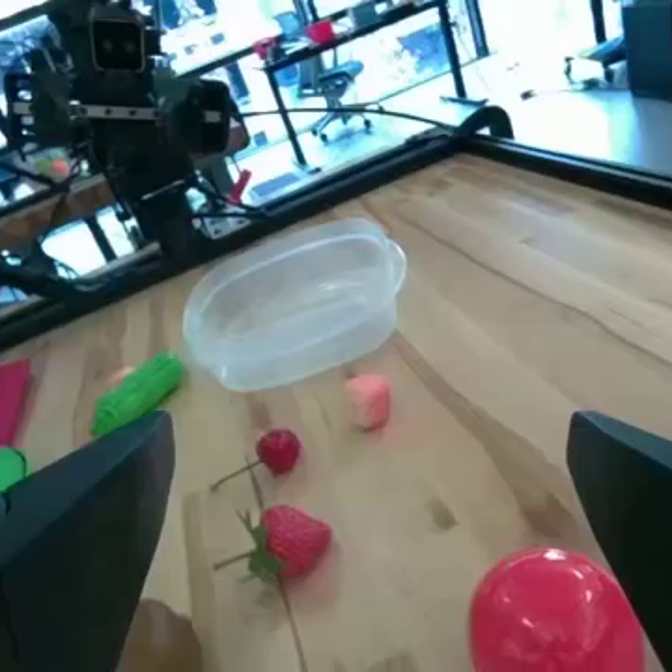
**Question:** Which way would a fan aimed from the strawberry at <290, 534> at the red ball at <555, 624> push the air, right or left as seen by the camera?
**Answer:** right

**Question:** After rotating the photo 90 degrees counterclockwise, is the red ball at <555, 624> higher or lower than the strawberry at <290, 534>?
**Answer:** higher

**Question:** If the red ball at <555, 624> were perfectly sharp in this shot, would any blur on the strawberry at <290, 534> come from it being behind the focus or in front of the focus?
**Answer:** behind the focus

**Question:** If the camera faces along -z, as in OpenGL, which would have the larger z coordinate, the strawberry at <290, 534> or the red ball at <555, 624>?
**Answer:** the red ball

